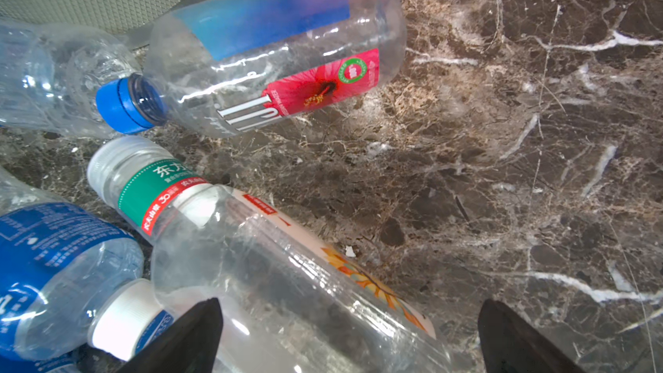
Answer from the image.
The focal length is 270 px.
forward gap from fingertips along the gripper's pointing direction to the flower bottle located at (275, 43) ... 8.7 centimetres
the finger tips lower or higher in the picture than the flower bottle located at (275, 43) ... lower
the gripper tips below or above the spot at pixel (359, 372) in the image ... above
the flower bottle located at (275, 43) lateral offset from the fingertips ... left 3.5 centimetres
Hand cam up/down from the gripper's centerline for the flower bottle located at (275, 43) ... up
